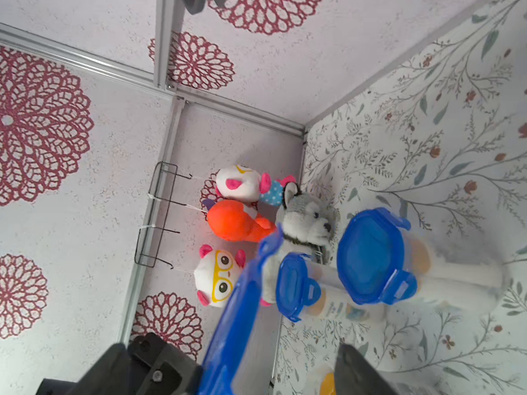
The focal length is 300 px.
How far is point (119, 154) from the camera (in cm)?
77.5
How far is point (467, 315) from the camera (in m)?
0.331
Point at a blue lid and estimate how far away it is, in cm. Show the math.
Pixel: (369, 257)
Edges: (369, 210), (379, 301)
Size in the image = √((379 - 369)² + (301 - 210)²) = 92 px
Physical size ≈ 8.2 cm
Depth = focal length × physical size / size in the image = 300 × 8.2 / 92 = 26.7 cm
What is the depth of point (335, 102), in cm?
74.0
